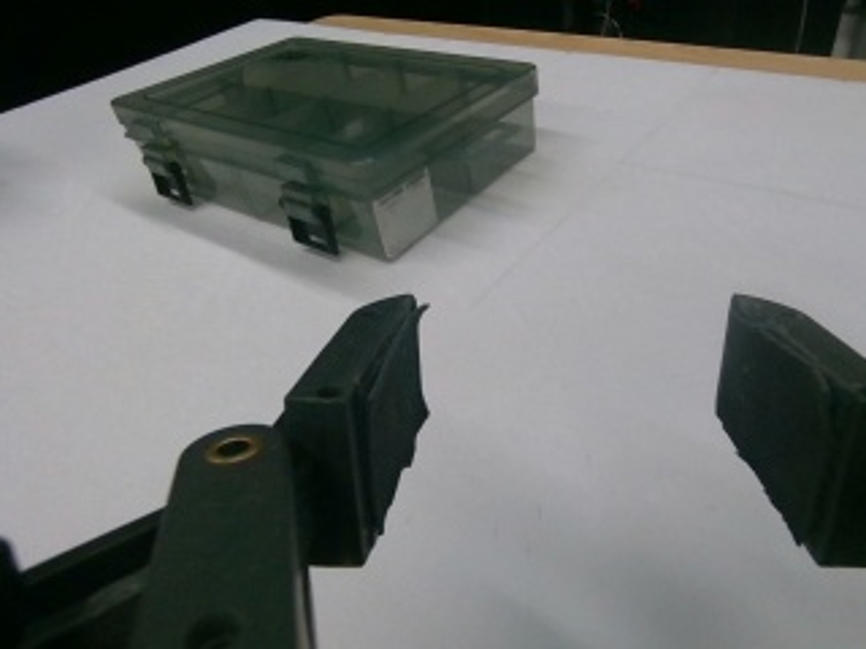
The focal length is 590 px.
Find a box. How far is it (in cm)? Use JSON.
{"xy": [407, 147], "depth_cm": 24.6}
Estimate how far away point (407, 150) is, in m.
0.247
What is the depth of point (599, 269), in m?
0.245
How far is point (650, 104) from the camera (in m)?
0.367
